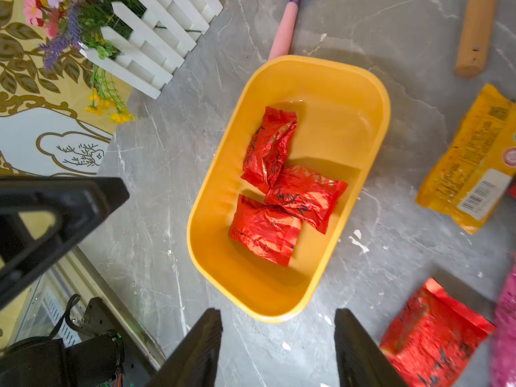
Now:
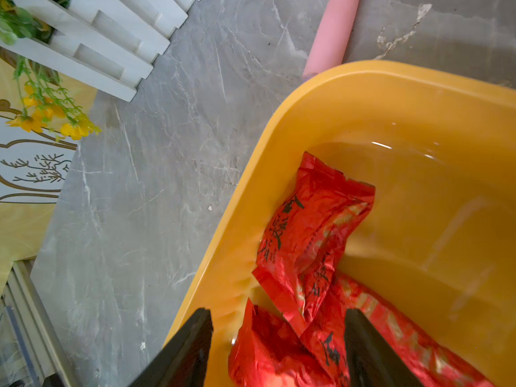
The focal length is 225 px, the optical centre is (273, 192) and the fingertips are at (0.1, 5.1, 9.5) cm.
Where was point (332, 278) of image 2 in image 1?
[281, 166]
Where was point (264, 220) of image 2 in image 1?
[246, 144]
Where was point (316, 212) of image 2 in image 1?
[270, 129]
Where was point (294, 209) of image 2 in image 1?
[260, 131]
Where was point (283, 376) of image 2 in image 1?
[257, 214]
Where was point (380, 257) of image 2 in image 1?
[307, 157]
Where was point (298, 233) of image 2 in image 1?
[262, 140]
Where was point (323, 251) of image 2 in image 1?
[275, 148]
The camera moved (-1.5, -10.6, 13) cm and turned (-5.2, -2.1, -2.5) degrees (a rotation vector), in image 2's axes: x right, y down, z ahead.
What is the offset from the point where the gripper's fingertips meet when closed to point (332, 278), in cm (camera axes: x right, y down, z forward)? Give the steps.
Same point in image 1: (281, 166)
Lens distortion: small
Corrected for the turn = (281, 166) rotated by (5.2, 2.1, 2.5) degrees = (291, 146)
Disparity in y = 146 - 278 = -132 px
Pixels from centre = 146 - 192 = -46 px
Depth = (focal length * move down - pixels from centre * move ahead) / disparity = (225 * (-10.6) - (-46) * 13) / (-132) = (-2385 - (-598)) / (-132) = -1787 / (-132) = 13.5 cm
Right of the camera: about 3.5 cm
Down from the camera: about 4.8 cm
Offset = (right, down, depth) - fingertips = (3.5, 4.8, 13.5) - (0.1, 5.1, 9.5) = (3.4, -0.3, 4.0) cm
Between the fingers? no
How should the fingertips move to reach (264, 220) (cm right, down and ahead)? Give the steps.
Same point in image 1: (246, 144)
Lens distortion: small
Corrected for the turn = (246, 144) rotated by (5.2, 2.1, 2.5) degrees = (256, 121)
Disparity in y = 121 - 220 = -99 px
Pixels from centre = 121 - 192 = -71 px
Depth = (focal length * move down - pixels from centre * move ahead) / disparity = (225 * (-10.6) - (-71) * 13) / (-99) = (-2385 - (-923)) / (-99) = -1462 / (-99) = 14.8 cm
Right of the camera = (x - centre x) * depth / focal length = (264 - 273) * 14.8 / 225 = -0.6 cm
Down from the camera = (y - centre y) * depth / focal length = (220 - 192) * 14.8 / 225 = 1.8 cm
Offset = (right, down, depth) - fingertips = (-0.6, 1.8, 14.8) - (0.1, 5.1, 9.5) = (-0.7, -3.3, 5.3) cm
Between the fingers? no
